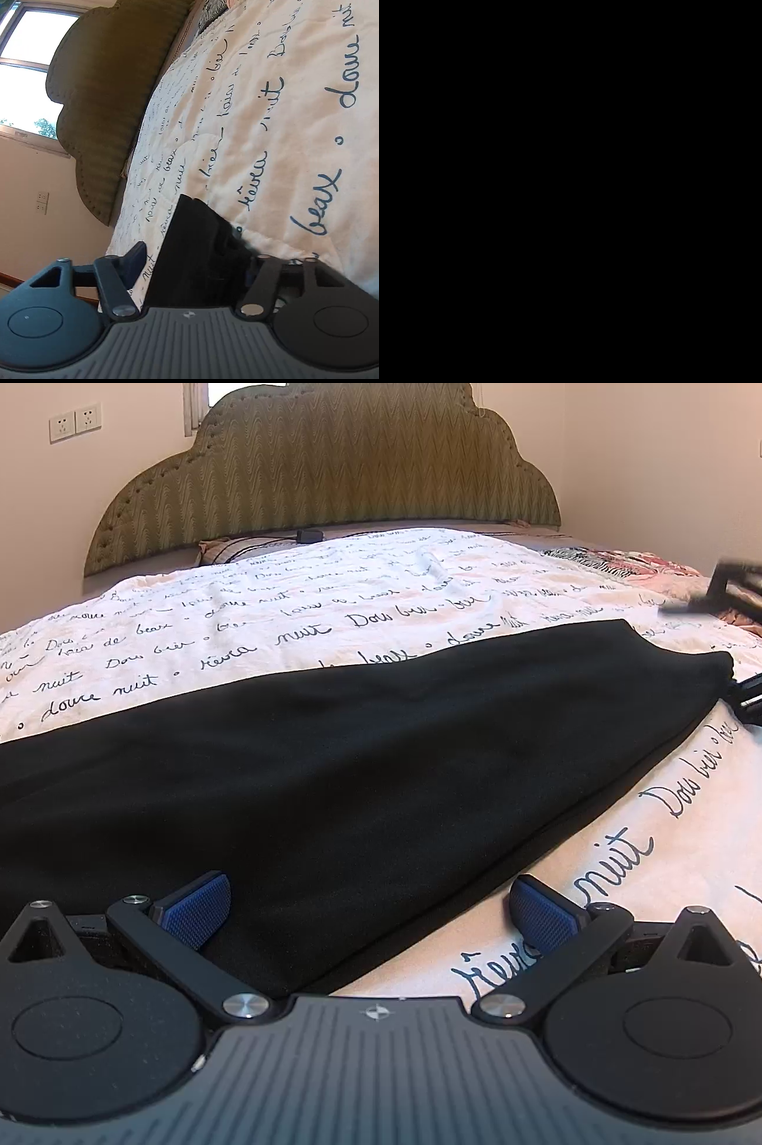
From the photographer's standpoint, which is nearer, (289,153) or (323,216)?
(323,216)

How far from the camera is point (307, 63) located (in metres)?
0.10

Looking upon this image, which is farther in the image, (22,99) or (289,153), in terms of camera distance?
(22,99)

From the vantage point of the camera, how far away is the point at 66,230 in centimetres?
139.7

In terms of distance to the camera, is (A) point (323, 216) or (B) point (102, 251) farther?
(B) point (102, 251)

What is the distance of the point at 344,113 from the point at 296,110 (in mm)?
37

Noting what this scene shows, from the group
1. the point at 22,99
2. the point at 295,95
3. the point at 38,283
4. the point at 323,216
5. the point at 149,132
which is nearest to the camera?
the point at 38,283

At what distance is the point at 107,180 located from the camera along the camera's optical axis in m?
1.37

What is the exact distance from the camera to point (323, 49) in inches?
3.61

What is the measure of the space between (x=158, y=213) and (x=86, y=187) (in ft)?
4.08

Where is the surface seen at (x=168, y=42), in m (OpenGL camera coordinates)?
(-0.149, 1.033, -1.262)

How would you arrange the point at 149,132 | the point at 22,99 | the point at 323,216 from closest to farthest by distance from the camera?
the point at 323,216 < the point at 149,132 < the point at 22,99

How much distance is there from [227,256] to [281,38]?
16.8cm

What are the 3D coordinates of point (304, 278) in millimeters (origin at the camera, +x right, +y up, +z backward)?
(44, -34, -69)

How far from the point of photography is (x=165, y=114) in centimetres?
41.5

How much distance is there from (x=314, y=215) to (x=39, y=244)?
70.78 inches

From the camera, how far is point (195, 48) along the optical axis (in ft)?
1.22

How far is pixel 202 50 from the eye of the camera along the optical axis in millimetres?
309

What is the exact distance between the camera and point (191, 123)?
25.5 cm

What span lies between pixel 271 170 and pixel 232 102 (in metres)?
0.08

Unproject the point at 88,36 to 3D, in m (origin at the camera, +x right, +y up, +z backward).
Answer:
(-0.692, 1.053, -1.084)

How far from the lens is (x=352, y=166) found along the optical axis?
7.3 cm

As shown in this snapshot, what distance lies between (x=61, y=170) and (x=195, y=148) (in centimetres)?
140.2
